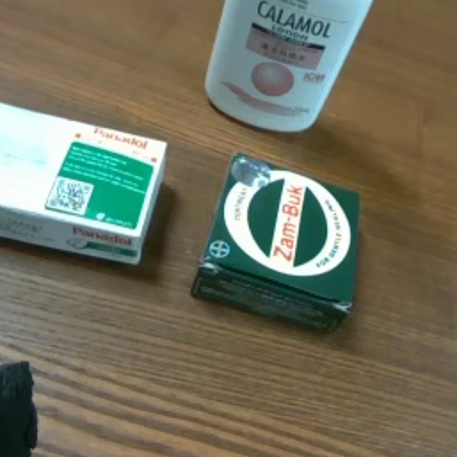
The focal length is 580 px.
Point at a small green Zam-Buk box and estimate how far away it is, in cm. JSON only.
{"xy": [281, 251], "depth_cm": 23.2}
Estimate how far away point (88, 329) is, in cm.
21.4
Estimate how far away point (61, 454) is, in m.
0.19
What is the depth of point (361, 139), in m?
0.33
